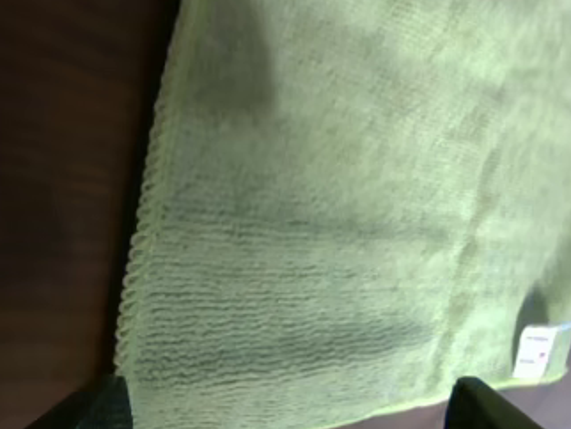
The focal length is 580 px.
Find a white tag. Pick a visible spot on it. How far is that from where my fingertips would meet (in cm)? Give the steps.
Where the fingertips would meet: pixel (275, 405), depth ≈ 9.5 cm
White tag: pixel (536, 341), depth ≈ 31.3 cm
Ahead = object depth − fingertip depth = 31.3 − 9.5 = 21.8 cm
Right of the fingertips ≈ 14.0 cm
Down from the fingertips ≈ 4.3 cm
Total distance = √(ahead² + right² + down²) = √(21.8² + 14.0² + 4.3²) = 26.3 cm
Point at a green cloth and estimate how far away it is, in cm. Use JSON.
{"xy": [417, 15], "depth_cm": 18.4}
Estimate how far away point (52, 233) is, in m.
0.112
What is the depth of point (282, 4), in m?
0.141
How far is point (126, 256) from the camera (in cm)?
12.5
